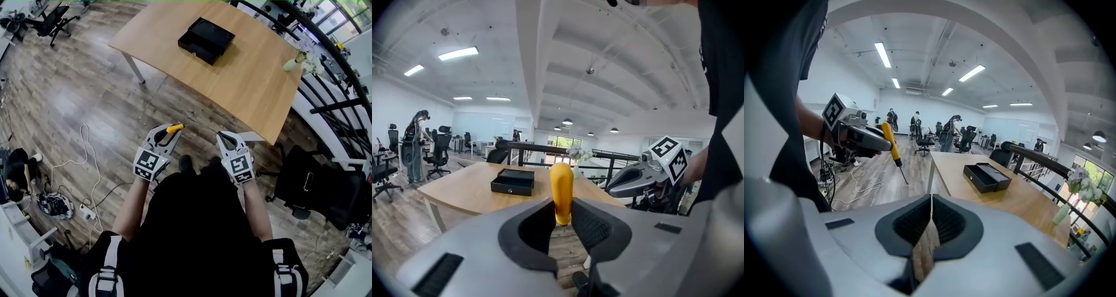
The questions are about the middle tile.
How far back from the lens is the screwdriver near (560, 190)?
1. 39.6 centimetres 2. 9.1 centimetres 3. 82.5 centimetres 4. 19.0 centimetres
2. 9.1 centimetres

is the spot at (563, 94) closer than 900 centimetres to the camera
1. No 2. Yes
2. Yes

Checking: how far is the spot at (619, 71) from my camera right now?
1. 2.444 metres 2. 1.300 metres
1. 2.444 metres

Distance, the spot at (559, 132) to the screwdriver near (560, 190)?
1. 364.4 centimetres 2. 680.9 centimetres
2. 680.9 centimetres

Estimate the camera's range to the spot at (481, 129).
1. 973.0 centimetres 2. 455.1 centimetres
2. 455.1 centimetres

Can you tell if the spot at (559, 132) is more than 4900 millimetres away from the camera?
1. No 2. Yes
2. Yes

